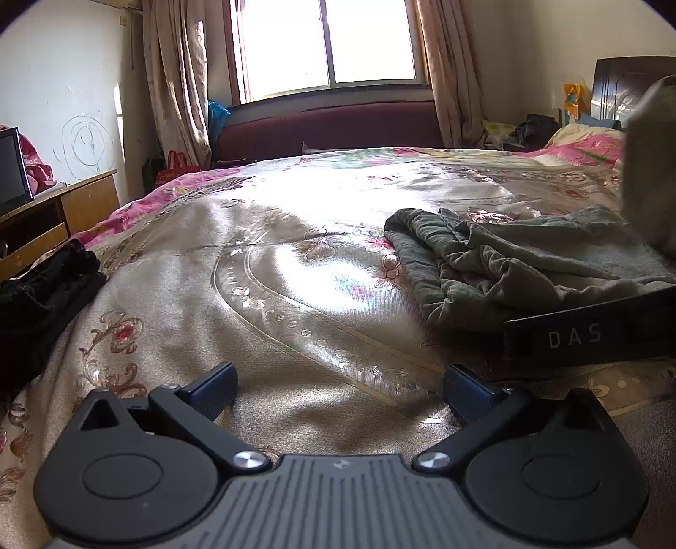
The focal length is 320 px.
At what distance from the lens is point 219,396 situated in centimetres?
12.0

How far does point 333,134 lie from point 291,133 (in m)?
0.301

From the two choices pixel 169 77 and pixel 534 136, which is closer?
pixel 534 136

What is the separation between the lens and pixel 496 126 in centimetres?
172.7

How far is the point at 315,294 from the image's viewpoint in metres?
0.215

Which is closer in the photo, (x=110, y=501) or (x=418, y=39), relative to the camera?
(x=110, y=501)

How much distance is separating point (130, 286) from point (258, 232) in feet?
0.491

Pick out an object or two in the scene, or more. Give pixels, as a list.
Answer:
- wooden cabinet [55, 215]
- dark garment [42, 295]
- pants [527, 262]
- headboard [625, 85]

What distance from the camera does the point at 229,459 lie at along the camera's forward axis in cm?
6.1

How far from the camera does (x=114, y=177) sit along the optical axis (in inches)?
48.28

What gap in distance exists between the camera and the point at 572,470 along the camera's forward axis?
1.80 inches

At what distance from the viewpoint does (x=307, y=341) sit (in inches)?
6.98

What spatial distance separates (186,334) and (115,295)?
12.4 cm

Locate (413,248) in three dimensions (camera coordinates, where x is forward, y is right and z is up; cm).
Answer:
(22.1, 5.2, 3.2)

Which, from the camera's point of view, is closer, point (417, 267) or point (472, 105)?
point (417, 267)

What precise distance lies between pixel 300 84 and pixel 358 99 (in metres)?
0.493

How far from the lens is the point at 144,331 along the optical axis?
0.188 metres

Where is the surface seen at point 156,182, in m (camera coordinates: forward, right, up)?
(2.070, -1.455, 0.867)
